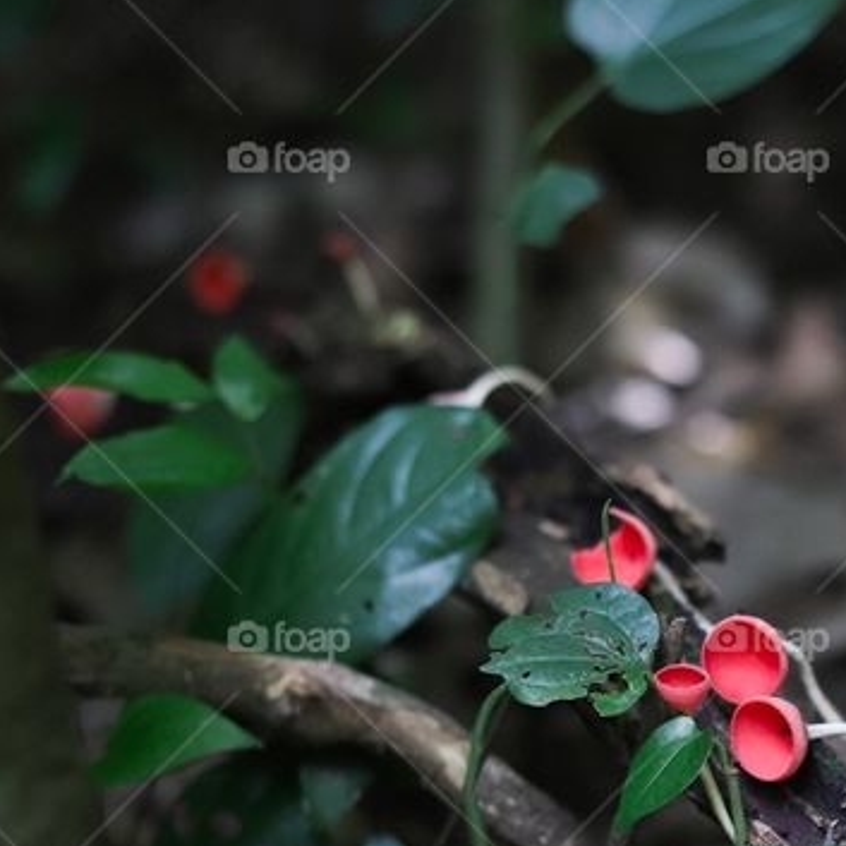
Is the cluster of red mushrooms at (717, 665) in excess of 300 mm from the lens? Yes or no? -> Yes
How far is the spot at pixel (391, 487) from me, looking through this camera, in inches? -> Approximately 32.4 in.
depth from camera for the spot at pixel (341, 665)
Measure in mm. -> It's 810 mm away.
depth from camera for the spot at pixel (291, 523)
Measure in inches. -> Approximately 32.7 in.
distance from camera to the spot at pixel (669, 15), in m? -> 0.925 m or so.
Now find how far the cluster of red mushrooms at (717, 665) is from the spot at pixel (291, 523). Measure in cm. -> Somewhere around 15.5 cm.
